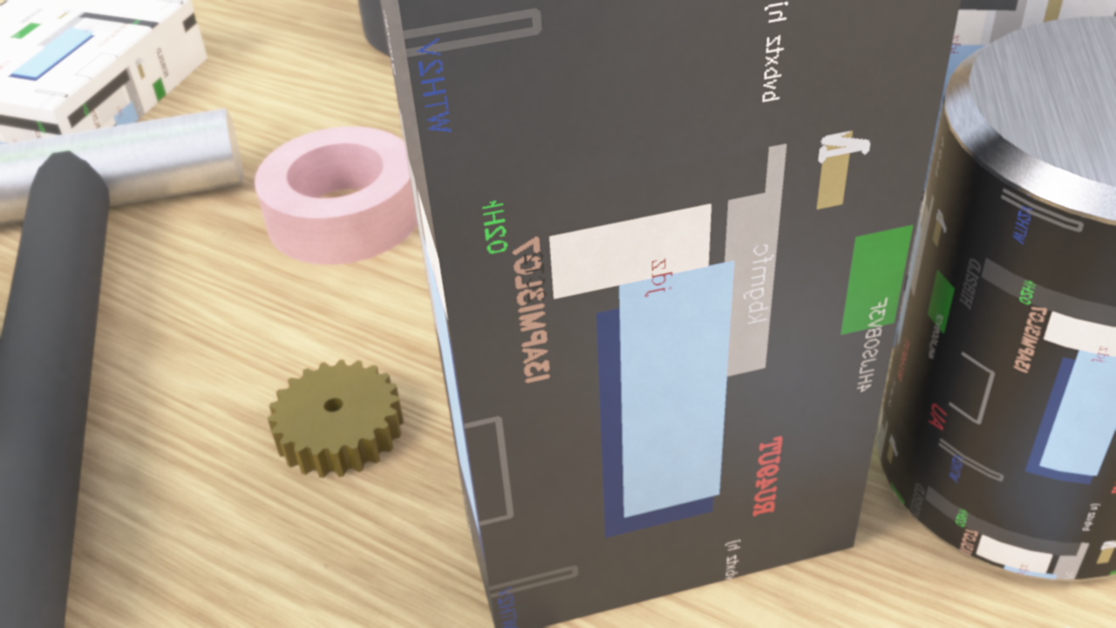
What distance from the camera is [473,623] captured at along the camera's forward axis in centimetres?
27.0

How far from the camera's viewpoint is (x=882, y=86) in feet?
0.626

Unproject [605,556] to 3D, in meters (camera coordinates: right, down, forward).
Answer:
(0.011, 0.054, 0.255)

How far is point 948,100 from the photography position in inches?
9.10

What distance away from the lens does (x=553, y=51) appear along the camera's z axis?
171mm

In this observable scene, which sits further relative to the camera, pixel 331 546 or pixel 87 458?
pixel 87 458

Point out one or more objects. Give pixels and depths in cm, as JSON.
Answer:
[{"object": "gear", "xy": [336, 418], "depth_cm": 30.8}]

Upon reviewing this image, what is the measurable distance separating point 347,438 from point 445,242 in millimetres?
128

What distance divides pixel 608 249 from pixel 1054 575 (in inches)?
5.62

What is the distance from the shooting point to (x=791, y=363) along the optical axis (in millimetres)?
230

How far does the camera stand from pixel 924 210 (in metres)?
0.247

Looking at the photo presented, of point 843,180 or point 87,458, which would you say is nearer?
point 843,180

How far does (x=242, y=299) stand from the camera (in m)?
0.362

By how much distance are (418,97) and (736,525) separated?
13.5 cm

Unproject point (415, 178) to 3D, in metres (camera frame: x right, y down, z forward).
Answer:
(-0.025, -0.024, 0.204)

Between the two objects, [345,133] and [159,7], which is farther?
[159,7]

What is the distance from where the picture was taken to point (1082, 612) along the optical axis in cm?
26.3

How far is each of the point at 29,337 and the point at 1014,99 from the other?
0.839 ft
